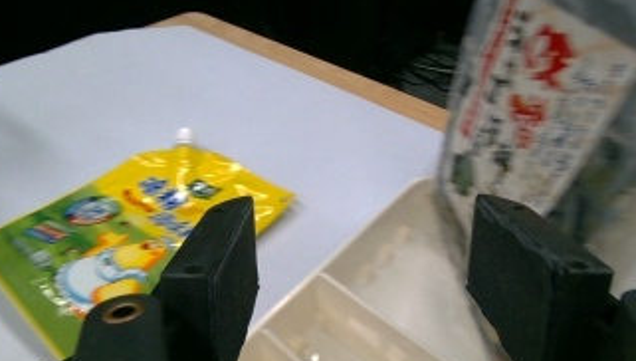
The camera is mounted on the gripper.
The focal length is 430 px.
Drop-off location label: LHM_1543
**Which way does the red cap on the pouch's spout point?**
The cap is white, not red; it points up, away from the camera

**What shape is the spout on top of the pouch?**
A short, narrow cylinder

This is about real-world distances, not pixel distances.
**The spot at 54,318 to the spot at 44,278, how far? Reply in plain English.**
It's about 1.3 inches.

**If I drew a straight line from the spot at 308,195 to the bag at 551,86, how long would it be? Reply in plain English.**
I'd say 9.6 inches.

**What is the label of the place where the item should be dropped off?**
The drop-off location is labelled LHM_1543.

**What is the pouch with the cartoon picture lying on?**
A white tabletop with a wooden edge

